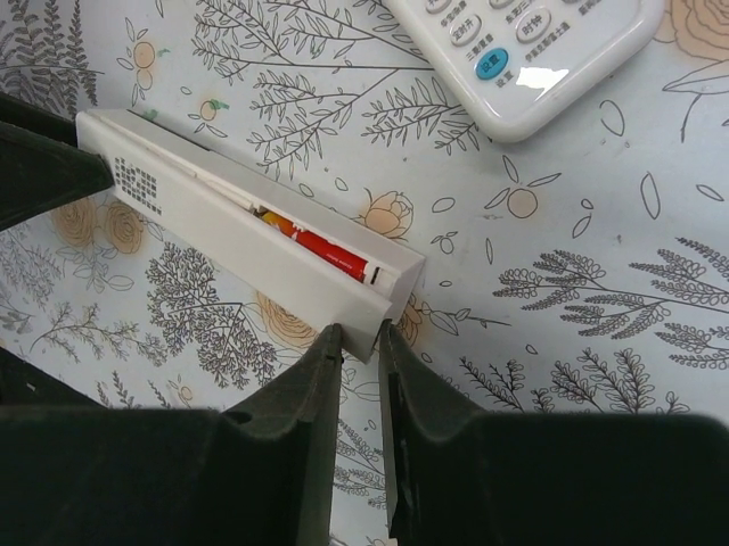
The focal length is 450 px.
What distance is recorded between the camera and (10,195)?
0.521 ft

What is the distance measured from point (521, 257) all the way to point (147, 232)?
0.17 metres

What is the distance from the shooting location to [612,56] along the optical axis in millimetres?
104

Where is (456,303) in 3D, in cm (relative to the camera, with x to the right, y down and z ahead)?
(3.2, 0.9, 15.7)

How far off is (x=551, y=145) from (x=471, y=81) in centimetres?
3.4

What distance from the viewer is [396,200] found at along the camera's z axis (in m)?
0.16

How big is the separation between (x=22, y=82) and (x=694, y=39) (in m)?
0.29

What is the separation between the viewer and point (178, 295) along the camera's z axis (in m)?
0.22

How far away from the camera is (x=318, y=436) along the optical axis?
0.239 feet

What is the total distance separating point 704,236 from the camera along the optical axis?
0.12 metres

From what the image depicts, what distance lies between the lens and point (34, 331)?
0.28m

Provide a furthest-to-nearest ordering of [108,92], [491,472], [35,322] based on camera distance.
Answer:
1. [35,322]
2. [108,92]
3. [491,472]

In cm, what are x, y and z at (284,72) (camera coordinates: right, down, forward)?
(-3.0, -7.7, 16.7)

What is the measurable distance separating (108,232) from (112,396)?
0.10 meters

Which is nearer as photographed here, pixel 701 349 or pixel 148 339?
pixel 701 349

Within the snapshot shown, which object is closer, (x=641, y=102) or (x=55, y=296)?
(x=641, y=102)

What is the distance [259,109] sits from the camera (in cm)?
17.5

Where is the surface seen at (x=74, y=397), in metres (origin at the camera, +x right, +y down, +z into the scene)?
(-0.184, 0.076, 0.280)

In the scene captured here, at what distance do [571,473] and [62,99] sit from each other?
275 millimetres

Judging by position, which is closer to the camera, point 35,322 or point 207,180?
point 207,180

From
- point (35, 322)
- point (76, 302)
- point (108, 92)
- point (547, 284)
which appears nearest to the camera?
point (547, 284)

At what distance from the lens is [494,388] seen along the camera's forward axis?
15.8 centimetres

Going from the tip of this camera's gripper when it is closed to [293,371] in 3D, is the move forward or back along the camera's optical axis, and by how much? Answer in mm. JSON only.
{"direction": "back", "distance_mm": 47}

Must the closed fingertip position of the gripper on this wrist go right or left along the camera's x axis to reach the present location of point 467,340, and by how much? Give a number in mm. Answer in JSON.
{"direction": "right", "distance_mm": 38}

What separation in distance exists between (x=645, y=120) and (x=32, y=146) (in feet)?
0.65

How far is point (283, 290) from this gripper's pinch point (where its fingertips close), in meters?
0.03

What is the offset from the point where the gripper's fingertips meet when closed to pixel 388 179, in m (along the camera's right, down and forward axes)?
(0.010, -0.054, 0.009)
